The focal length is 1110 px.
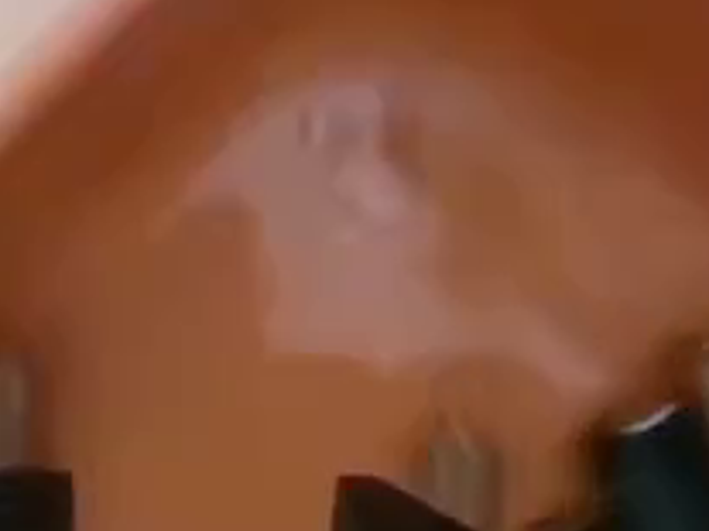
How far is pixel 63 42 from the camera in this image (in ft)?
0.44

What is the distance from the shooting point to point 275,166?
14.1cm

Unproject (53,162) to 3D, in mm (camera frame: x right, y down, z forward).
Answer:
(-37, -13, 134)

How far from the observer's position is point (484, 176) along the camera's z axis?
147mm

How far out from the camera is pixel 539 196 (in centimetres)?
14.8

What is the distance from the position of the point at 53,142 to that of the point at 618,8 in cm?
7.1

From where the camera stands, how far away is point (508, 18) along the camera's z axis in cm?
14.7

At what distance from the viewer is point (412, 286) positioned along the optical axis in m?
0.14

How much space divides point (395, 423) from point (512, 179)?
0.03 m

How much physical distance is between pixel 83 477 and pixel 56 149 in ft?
0.14

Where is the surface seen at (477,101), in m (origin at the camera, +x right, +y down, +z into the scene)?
(0.014, -0.020, 0.147)

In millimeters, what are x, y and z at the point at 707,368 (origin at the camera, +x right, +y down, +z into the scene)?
(42, 13, 147)

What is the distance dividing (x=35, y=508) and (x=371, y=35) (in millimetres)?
77

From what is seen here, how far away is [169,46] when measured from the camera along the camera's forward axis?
13.6 cm

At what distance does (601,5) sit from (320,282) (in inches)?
1.88

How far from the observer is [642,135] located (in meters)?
0.15

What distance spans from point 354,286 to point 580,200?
0.099 ft

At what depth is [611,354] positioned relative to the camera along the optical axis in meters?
0.15
